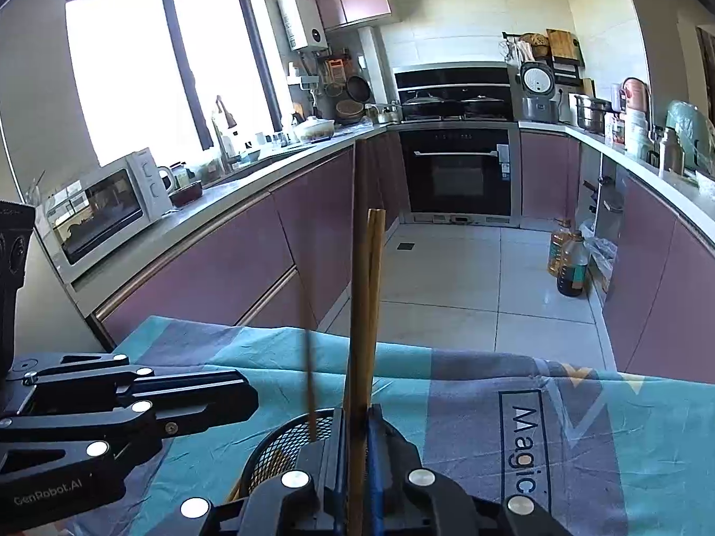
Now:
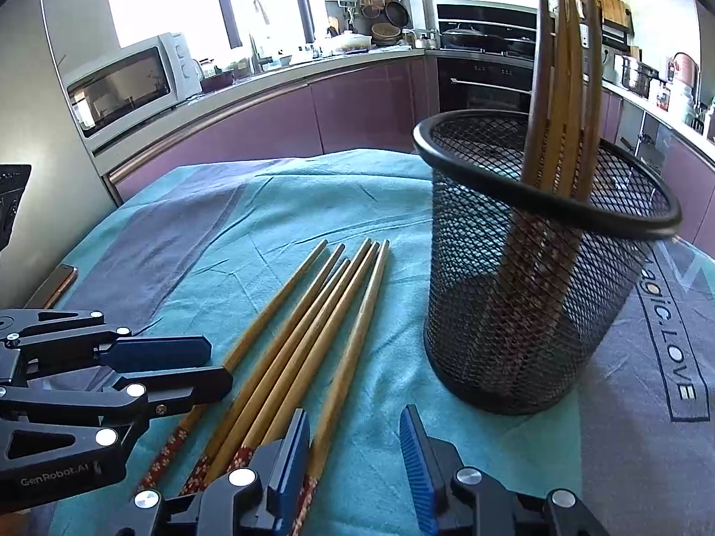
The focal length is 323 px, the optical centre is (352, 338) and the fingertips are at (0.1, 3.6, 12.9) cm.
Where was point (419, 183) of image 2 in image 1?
[325, 380]
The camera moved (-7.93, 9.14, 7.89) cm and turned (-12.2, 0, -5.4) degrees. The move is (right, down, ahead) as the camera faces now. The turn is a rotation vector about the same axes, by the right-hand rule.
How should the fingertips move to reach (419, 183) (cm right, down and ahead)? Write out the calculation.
In image 1: (325, 380)
Lens distortion: too large to triangulate
Estimated depth ≈ 22.5 cm
Right of the camera ≈ 5.2 cm
Down from the camera ≈ -12.0 cm
Offset = (right, down, depth) - fingertips = (5.2, -12.0, 22.5) - (0.1, 3.6, 12.9) = (5.1, -15.6, 9.6) cm
If I closed now, would that point be between the fingertips? no
